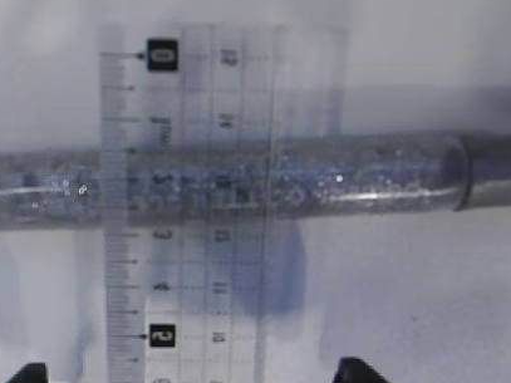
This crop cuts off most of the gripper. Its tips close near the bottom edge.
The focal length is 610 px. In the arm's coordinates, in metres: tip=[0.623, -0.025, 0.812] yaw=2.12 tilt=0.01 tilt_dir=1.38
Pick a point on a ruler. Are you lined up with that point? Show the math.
Ruler: at (191, 296)
Going straight down, the gripper lands at: (188, 378)
Gap right in the picture ≈ 0.001 m
Gap up in the picture ≈ 0.017 m
Picture right, in the arm's axes = (cos(yaw), sin(yaw)) = (cos(2.12), sin(2.12)) = (-0.522, 0.853)
Picture up, in the arm's axes = (-sin(yaw), cos(yaw)) = (-0.853, -0.522)
Move = gap right * picture right + gap up * picture up = 0.001 * (-0.522, 0.853) + 0.017 * (-0.853, -0.522) = (-0.015, -0.008) m
Target = tip + move = (0.623, -0.025) + (-0.015, -0.008) = (0.608, -0.033) m
Length of the move = sqrt((-0.015)^2 + (-0.008)^2) = 0.017 m
Lined up (within 0.02 m)? 0.017 < 0.02, so yes
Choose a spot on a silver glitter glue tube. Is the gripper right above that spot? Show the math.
Silver glitter glue tube: at (217, 182)
Going straight down, the gripper lands at: (188, 378)
Gap right in the picture ≈ 0.005 m
Gap up in the picture ≈ 0.039 m
Picture right, in the arm's axes = (cos(yaw), sin(yaw)) = (cos(2.12), sin(2.12)) = (-0.522, 0.853)
Picture up, in the arm's axes = (-sin(yaw), cos(yaw)) = (-0.853, -0.522)
Move = gap right * picture right + gap up * picture up = 0.005 * (-0.522, 0.853) + 0.039 * (-0.853, -0.522) = (-0.036, -0.016) m
Target = tip + move = (0.623, -0.025) + (-0.036, -0.016) = (0.587, -0.041) m
Length of the move = sqrt((-0.036)^2 + (-0.016)^2) = 0.039 m
Lined up (within 0.02 m)? 0.039 >= 0.02, so no
